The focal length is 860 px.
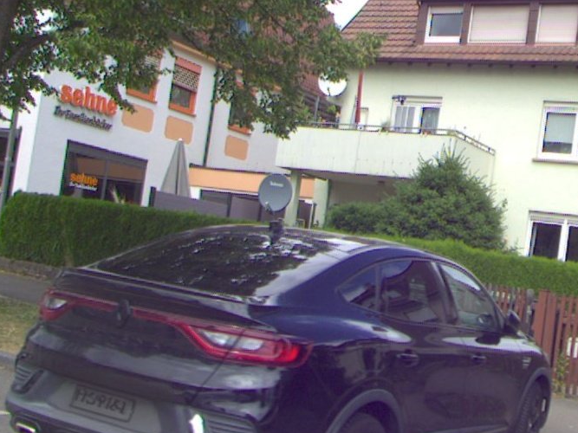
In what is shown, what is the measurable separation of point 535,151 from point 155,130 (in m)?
12.1

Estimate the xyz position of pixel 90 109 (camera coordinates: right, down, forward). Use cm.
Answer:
(-541, -286, 2552)

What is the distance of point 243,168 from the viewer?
31.1 metres

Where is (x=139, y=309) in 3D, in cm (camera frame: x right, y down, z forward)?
(-66, 41, 405)

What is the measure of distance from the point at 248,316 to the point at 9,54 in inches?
447

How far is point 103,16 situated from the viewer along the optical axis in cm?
1001

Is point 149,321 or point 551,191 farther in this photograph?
point 551,191

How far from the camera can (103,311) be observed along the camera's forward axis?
416cm

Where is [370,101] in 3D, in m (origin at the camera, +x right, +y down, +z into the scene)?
(2.38, -3.16, 24.54)

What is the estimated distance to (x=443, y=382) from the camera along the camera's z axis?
16.1ft

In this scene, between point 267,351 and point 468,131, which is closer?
point 267,351

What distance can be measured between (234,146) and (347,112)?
669 cm

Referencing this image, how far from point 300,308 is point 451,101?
19.7m

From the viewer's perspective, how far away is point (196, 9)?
33.4ft

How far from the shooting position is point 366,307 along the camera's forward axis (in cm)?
450

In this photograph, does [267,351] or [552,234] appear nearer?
[267,351]

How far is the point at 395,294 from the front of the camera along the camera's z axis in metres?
4.63

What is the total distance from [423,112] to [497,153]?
2700mm

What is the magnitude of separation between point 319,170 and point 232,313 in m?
18.5

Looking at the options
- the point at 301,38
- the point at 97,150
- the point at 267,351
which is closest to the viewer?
the point at 267,351

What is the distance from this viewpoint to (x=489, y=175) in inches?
858

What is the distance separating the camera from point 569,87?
21.0 metres

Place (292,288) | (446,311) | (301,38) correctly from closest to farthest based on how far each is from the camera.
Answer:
(292,288) → (446,311) → (301,38)
